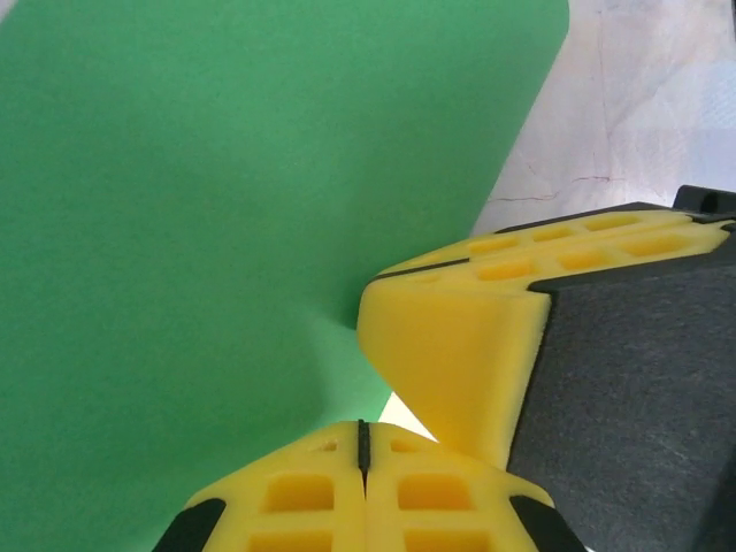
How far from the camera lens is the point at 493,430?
7.1 centimetres

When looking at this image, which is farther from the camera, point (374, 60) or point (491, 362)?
point (374, 60)

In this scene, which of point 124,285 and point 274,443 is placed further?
point 274,443

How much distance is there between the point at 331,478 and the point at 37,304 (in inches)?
2.04

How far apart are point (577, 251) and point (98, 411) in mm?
87

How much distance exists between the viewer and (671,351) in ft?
0.204

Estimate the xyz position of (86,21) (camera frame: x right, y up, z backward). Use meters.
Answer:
(-0.040, 0.037, -0.064)

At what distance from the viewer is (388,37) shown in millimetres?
97

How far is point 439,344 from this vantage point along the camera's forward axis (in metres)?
0.077

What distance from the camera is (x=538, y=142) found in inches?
5.48

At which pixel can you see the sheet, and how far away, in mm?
(231, 206), 82 mm

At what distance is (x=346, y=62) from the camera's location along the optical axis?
9.2cm

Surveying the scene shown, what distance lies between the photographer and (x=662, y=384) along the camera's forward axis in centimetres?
6.3

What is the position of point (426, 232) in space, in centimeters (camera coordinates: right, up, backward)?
(1.6, 1.1, -11.5)

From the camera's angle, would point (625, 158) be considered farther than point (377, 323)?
Yes

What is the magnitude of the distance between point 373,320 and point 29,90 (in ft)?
0.216

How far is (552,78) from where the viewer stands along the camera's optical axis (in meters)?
0.136

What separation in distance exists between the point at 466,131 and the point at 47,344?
0.102 meters
